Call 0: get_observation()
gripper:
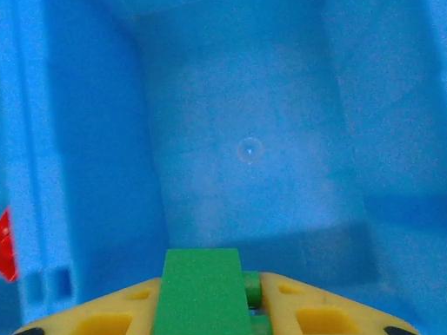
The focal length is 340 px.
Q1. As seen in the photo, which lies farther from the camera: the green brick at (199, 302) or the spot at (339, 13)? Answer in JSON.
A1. {"answer": "spot at (339, 13)"}

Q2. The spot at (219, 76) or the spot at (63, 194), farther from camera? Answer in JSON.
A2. {"answer": "spot at (219, 76)"}

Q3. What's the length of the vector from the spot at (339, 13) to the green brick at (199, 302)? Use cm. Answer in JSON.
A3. {"answer_cm": 17.7}

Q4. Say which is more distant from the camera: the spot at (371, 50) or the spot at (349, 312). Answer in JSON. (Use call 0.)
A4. {"answer": "spot at (371, 50)"}

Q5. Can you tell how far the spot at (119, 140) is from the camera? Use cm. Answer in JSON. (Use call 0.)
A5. {"answer_cm": 17.8}

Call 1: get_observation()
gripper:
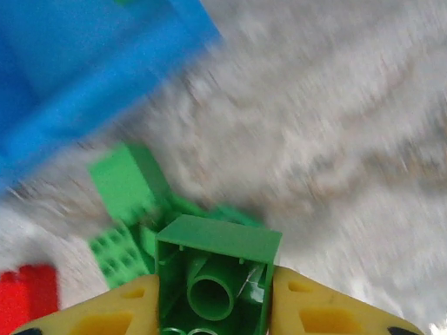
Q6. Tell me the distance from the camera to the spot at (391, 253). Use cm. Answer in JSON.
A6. {"answer_cm": 20.1}

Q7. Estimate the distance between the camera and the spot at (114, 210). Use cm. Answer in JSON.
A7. {"answer_cm": 20.4}

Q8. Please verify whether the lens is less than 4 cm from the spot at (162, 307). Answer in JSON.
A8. {"answer": false}

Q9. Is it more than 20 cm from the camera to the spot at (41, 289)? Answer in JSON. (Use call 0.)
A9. {"answer": false}

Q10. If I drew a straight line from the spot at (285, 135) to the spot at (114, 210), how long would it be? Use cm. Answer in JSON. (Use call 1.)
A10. {"answer_cm": 11.5}

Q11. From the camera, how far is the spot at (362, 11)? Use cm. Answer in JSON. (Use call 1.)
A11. {"answer_cm": 20.3}

